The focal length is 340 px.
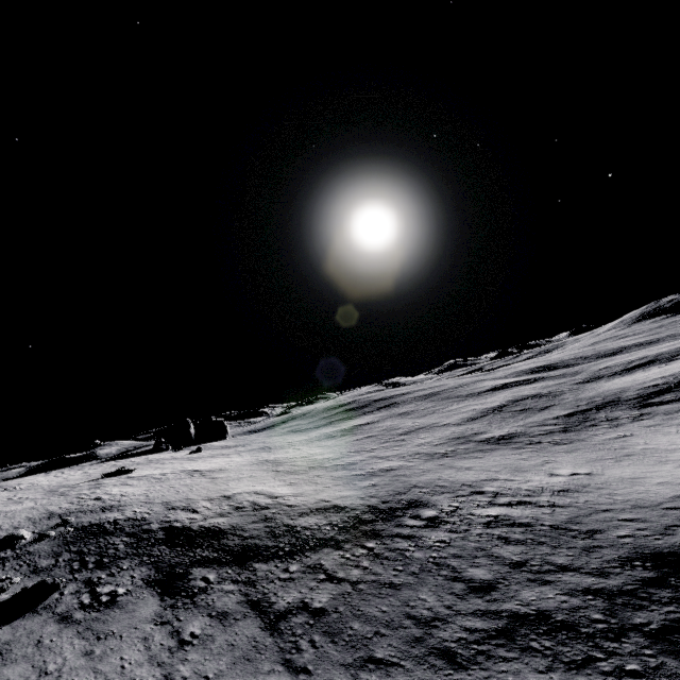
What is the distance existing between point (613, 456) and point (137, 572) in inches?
1163

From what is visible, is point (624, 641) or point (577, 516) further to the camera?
point (577, 516)

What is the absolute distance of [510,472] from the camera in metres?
23.5

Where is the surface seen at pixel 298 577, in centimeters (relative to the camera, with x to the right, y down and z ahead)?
(-204, 1157, 1656)

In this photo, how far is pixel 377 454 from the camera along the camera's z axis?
37562mm

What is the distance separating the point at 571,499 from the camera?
1759 cm

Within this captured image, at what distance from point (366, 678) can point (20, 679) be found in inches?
516

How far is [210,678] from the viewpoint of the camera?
1170 centimetres

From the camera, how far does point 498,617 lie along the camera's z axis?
11.4 m

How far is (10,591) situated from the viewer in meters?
18.0

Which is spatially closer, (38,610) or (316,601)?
(316,601)

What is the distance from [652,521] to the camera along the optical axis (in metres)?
14.1

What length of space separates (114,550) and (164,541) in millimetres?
2845

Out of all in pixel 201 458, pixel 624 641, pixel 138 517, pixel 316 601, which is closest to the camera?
pixel 624 641

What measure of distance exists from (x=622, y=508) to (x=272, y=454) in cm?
4511

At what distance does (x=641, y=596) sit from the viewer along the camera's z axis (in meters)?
10.7

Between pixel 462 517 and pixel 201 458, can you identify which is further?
pixel 201 458

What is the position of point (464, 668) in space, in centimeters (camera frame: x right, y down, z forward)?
(366, 964, 997)

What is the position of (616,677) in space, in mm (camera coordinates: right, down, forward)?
(7015, 8550, 8617)

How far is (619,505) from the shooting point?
15.9 metres

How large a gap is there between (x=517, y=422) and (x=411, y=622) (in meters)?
30.6

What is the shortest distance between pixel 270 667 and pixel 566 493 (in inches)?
646

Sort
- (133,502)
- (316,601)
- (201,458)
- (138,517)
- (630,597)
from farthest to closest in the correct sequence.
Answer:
(201,458) → (133,502) → (138,517) → (316,601) → (630,597)
